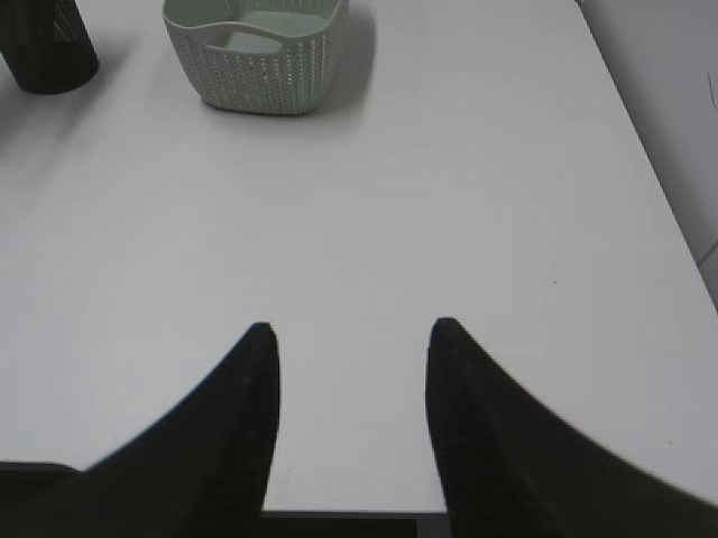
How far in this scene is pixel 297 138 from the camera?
494 mm

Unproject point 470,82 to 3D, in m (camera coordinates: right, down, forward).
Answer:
(0.109, -0.165, 0.549)

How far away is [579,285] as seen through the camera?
1.332 feet

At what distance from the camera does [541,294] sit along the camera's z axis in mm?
400

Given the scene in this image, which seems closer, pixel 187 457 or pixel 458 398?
pixel 187 457

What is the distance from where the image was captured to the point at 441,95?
53.6 cm

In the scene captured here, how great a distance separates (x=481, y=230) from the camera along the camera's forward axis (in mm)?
435

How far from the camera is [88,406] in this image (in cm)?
34.1

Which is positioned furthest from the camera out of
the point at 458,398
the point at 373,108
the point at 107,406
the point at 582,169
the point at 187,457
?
the point at 373,108

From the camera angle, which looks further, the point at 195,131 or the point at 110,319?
the point at 195,131

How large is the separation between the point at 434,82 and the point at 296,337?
0.308m

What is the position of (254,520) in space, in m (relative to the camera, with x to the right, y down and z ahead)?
(-0.019, 0.047, 0.096)

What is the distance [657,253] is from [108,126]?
1.553 feet

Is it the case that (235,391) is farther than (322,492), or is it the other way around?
(322,492)

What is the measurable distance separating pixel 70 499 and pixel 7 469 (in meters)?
0.325

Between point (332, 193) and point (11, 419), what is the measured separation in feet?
0.879

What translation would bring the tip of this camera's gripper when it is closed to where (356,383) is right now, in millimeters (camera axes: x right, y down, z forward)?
(-2, 62, 233)

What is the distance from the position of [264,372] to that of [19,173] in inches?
17.89

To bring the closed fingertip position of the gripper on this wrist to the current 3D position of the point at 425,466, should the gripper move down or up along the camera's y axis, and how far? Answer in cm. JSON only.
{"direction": "down", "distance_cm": 10.3}

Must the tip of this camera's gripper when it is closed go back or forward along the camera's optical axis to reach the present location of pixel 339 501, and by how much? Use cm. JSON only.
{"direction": "forward", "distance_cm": 19.1}

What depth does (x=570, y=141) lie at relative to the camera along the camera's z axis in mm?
501

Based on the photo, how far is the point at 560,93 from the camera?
542 millimetres

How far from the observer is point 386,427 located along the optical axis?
0.338m

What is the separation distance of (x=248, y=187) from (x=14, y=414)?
0.740 feet

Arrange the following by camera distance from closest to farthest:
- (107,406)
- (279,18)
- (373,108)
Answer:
1. (107,406)
2. (373,108)
3. (279,18)

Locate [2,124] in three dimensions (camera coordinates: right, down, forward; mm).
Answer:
(-319, -110, 494)

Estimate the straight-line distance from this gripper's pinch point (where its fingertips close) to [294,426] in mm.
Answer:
235
